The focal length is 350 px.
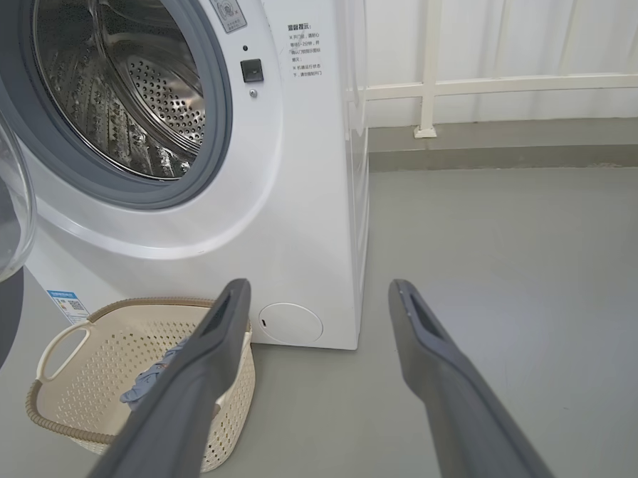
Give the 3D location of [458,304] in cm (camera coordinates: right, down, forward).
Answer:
(25.9, 12.1, 66.9)

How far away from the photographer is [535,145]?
3.406 ft

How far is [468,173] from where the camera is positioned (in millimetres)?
1091

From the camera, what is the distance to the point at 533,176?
1.036 metres

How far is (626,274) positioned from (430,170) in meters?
0.582

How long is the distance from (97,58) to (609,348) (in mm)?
943

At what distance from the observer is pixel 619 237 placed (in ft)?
2.522

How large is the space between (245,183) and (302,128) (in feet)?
0.370

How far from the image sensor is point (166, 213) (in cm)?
49.1

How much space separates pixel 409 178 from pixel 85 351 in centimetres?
92.7

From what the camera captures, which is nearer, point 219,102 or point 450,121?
point 219,102

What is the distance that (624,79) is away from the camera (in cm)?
96.5

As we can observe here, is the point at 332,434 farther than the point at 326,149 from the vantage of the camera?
Yes

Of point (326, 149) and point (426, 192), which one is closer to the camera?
point (326, 149)

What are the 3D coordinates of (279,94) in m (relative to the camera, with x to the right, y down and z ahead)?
(-0.041, -0.150, 0.362)

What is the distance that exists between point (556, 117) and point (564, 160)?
22.0 centimetres

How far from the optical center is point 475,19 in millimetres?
978

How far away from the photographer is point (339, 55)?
32.3 centimetres

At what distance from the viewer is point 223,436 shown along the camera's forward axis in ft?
1.448

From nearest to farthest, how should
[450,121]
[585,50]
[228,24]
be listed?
[228,24]
[585,50]
[450,121]

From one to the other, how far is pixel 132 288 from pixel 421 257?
0.576 metres

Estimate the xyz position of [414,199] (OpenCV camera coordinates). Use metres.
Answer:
(0.266, -0.111, 1.001)

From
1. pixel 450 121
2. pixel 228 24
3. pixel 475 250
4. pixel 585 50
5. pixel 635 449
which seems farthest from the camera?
pixel 450 121
